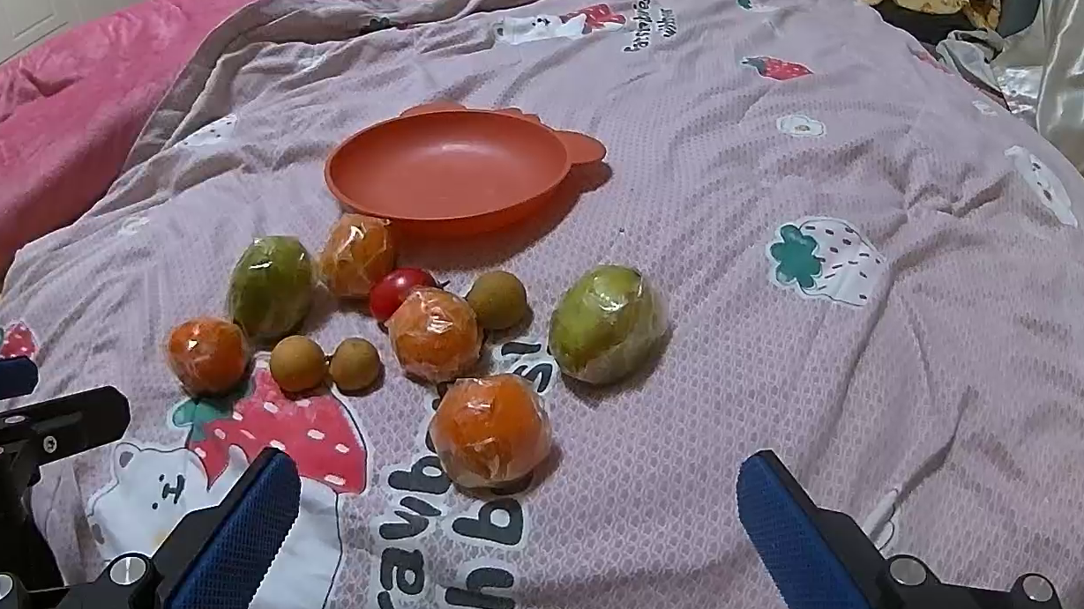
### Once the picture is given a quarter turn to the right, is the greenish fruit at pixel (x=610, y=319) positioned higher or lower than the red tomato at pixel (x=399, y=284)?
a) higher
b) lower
b

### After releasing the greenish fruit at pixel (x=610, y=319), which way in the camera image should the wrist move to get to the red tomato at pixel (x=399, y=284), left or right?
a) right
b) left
b

